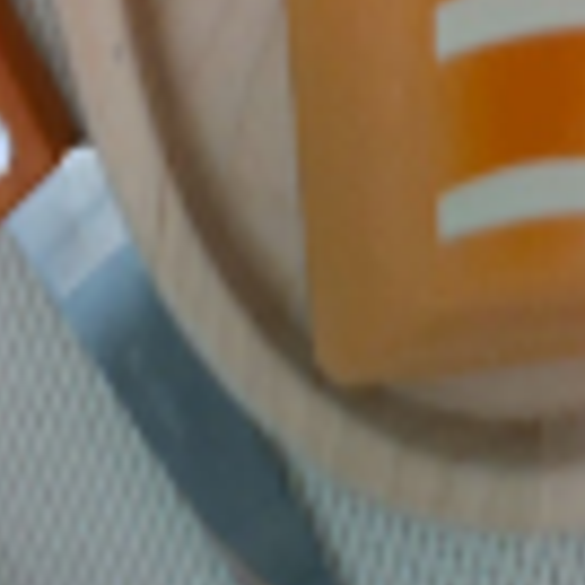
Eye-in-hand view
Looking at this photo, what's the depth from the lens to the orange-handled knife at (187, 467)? 15.0 cm.
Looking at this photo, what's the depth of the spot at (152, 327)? 14.3 cm.
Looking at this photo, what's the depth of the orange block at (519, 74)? 10.0 cm.
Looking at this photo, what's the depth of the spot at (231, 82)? 13.4 cm.
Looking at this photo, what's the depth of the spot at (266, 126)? 13.6 cm.
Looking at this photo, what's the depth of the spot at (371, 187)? 10.9 cm.
